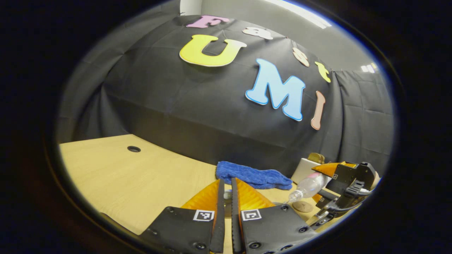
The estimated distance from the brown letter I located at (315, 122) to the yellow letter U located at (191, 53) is 91.0cm.
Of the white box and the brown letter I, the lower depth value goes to the white box.
